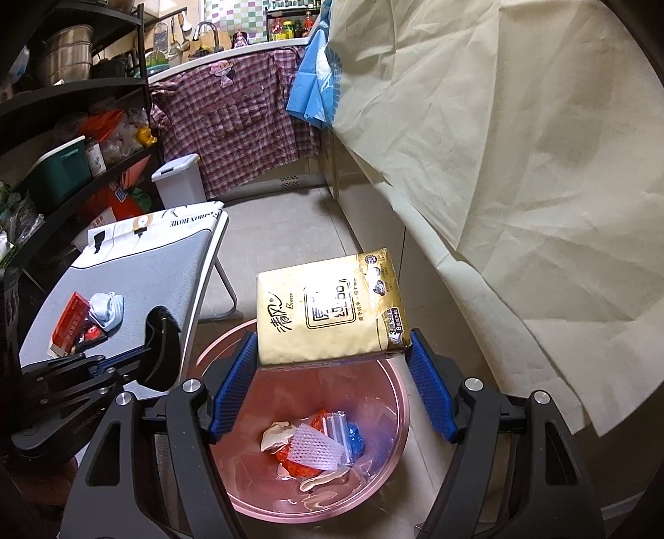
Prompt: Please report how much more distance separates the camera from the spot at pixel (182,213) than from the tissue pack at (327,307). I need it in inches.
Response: 14

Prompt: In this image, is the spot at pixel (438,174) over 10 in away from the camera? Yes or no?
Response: No

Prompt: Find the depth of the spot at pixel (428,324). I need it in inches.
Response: 14

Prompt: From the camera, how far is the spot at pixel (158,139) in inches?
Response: 36

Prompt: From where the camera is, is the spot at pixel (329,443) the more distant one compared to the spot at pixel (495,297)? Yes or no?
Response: Yes

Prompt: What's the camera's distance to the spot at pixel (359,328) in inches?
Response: 4

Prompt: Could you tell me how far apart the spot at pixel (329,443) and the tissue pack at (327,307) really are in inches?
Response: 13

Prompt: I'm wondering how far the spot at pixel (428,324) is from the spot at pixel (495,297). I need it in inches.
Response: 10

